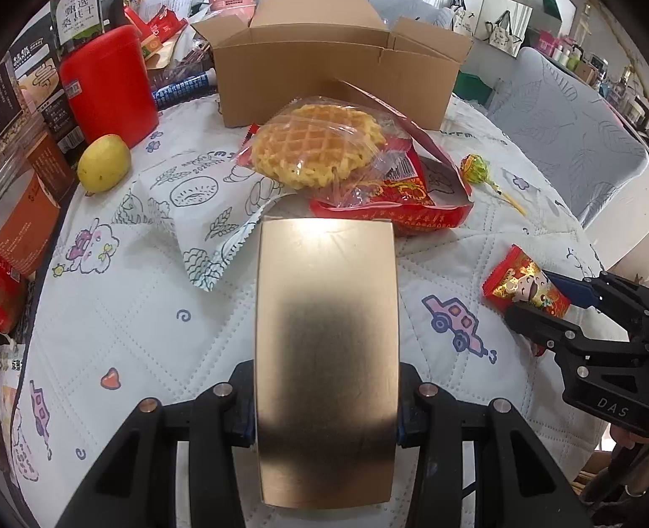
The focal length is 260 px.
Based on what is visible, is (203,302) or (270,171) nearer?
(203,302)

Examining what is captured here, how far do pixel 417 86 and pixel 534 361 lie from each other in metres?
0.250

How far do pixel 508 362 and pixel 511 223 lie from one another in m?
0.122

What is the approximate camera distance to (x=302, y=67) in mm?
173

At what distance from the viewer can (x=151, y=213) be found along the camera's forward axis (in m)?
0.117

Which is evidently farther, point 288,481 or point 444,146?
point 444,146

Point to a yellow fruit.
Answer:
[103,163]

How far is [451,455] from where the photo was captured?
0.046 meters

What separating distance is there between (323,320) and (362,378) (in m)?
0.021

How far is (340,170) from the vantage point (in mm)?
139

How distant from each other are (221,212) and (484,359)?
164 mm

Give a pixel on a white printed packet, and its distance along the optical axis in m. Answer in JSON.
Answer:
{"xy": [198, 212], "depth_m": 0.113}

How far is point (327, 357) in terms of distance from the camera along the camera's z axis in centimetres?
7.0

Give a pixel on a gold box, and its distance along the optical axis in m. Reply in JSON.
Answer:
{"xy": [326, 350], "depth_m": 0.071}

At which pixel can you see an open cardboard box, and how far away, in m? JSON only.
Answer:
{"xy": [336, 64], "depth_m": 0.172}

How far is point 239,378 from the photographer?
0.269 feet

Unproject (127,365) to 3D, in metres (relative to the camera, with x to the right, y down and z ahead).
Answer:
(-0.109, 0.054, 0.103)

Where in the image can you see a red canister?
(108, 83)

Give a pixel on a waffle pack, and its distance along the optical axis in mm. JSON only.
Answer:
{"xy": [320, 146], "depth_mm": 141}

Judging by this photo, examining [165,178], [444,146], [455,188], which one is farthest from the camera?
[444,146]

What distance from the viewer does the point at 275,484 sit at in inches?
2.33

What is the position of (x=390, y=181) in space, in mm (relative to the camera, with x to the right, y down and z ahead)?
(41, -51, 150)

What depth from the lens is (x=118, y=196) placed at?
0.559ft
